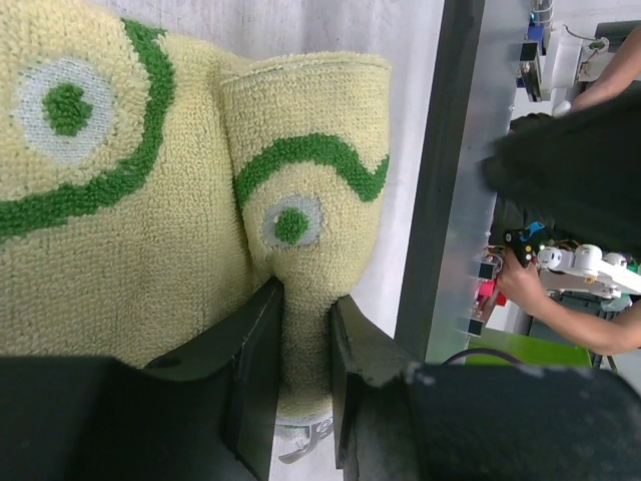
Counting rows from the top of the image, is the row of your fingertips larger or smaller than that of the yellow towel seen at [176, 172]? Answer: larger
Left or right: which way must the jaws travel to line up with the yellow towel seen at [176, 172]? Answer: left
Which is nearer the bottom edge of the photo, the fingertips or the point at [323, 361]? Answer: the point at [323, 361]
